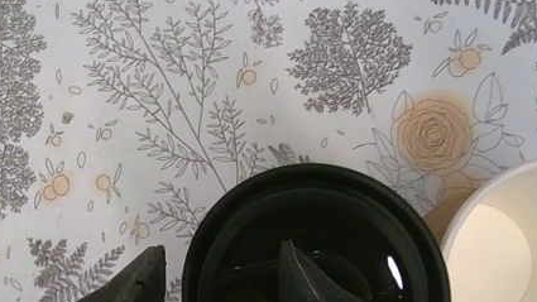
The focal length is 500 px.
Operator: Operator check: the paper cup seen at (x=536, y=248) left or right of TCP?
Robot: right
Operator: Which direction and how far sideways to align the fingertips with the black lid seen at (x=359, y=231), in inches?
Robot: right: 1.7 inches
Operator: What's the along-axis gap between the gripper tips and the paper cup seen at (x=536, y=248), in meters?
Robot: 0.058 meters
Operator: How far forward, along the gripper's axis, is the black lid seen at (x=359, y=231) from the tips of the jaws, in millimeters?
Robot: 12 millimeters
